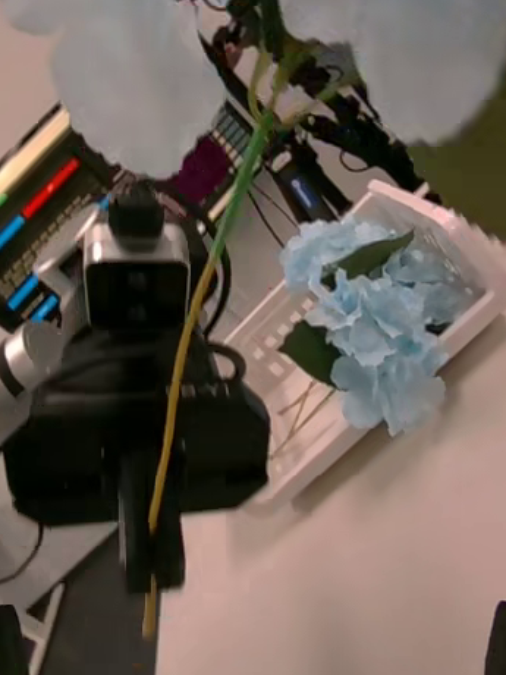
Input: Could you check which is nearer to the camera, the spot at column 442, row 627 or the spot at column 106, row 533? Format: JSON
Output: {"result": "spot at column 442, row 627"}
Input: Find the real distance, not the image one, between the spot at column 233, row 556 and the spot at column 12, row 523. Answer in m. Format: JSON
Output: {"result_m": 2.709}
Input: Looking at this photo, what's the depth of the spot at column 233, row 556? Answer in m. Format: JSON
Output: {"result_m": 0.670}
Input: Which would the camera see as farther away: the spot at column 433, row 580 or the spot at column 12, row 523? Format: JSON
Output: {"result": "spot at column 12, row 523"}
